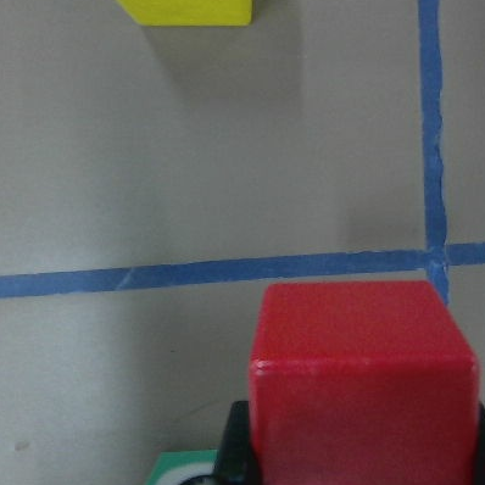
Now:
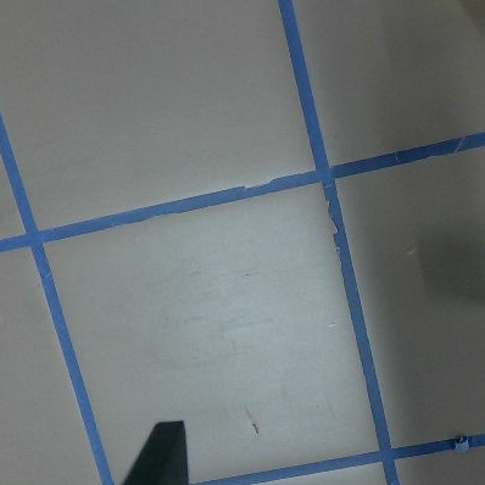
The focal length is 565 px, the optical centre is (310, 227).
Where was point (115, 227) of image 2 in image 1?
out of view
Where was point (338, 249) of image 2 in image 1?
out of view
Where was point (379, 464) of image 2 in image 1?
out of view
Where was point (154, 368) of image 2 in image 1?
out of view
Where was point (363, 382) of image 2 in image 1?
out of view
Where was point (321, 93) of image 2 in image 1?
out of view
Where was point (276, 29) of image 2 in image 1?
out of view
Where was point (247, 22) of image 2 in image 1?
out of view
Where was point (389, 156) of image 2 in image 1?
[7, 280]
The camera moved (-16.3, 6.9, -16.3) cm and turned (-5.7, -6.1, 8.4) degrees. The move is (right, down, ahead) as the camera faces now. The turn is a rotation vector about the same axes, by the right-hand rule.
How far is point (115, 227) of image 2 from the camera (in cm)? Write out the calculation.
Match in image 1: out of view, so can't triangulate
Depth by eye ≈ 44.6 cm
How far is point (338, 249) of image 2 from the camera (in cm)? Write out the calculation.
Match in image 1: out of view, so can't triangulate
Depth by eye ≈ 44.0 cm
